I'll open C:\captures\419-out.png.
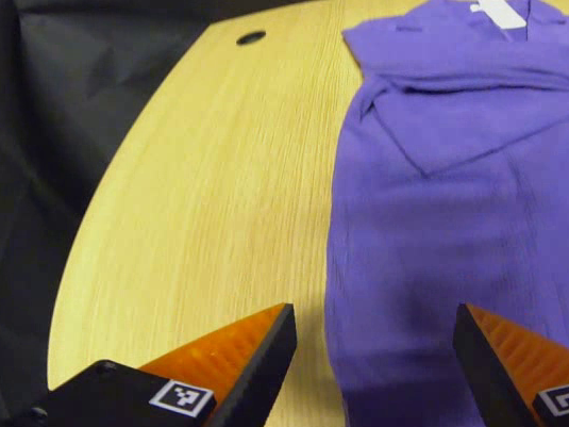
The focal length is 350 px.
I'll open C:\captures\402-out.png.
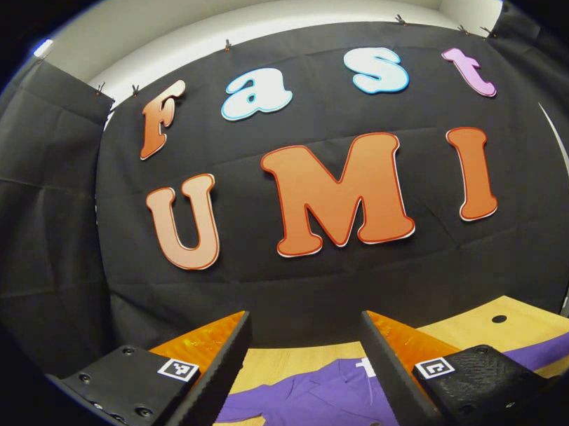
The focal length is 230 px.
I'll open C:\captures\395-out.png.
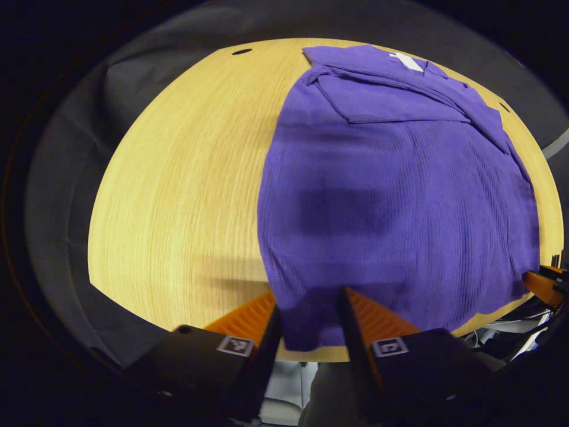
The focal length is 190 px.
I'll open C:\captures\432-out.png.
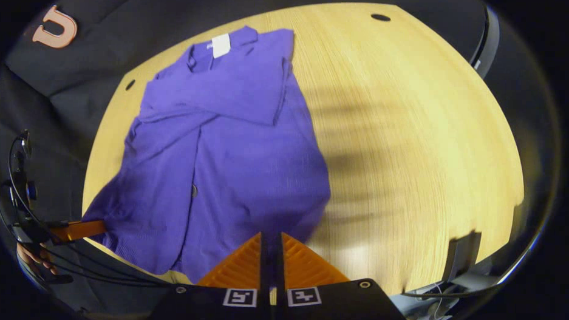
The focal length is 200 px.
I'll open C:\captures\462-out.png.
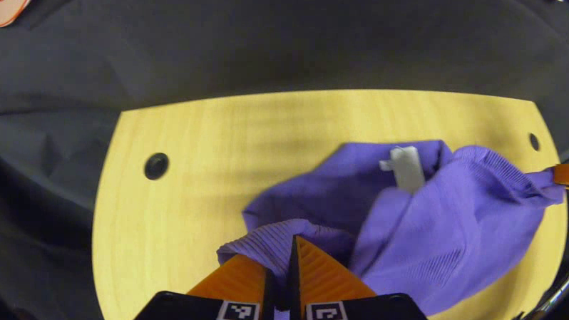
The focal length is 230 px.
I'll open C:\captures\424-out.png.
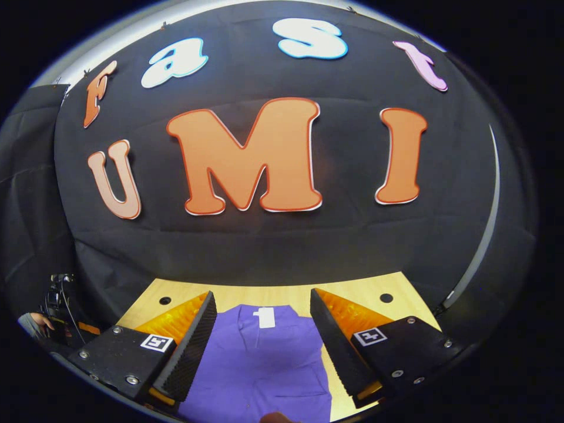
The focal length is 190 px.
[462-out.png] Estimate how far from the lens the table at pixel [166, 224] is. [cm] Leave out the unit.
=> 34.1
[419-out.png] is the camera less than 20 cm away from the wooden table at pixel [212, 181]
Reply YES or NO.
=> NO
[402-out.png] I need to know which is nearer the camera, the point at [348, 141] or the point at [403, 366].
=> point at [403, 366]
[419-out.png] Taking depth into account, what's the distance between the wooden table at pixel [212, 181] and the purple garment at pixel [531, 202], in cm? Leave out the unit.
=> 29.5
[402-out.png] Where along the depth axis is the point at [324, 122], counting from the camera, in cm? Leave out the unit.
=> 58.1
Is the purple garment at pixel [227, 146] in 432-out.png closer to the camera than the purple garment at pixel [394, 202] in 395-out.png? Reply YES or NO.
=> NO
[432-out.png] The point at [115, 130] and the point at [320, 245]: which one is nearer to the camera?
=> point at [320, 245]
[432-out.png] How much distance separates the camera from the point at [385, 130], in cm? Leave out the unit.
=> 23.9
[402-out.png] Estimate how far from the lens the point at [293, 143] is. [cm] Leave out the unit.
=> 60.4
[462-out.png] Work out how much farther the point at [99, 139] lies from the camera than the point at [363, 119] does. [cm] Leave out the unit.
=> 8.9
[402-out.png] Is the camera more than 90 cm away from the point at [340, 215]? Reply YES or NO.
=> NO
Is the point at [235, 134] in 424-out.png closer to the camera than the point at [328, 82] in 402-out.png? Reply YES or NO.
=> YES
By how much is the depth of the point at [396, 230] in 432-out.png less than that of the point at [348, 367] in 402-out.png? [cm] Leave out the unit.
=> 27.4
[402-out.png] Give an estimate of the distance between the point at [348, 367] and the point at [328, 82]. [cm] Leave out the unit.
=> 95.8
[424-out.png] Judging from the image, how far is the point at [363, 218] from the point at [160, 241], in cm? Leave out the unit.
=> 64.5
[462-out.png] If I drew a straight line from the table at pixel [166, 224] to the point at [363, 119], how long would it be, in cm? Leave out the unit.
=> 40.9
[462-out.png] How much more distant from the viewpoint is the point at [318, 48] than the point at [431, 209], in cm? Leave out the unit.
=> 9.9
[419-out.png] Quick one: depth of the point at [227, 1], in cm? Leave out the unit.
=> 57.9
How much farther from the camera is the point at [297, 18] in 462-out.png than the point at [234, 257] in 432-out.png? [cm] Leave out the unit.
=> 11.4
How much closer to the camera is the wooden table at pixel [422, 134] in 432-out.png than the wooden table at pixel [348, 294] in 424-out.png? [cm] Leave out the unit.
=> 38.1
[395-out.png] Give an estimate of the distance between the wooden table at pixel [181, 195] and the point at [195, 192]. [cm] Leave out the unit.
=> 2.2
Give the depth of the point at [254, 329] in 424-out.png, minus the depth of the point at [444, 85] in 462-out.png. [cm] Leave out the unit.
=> 8.9
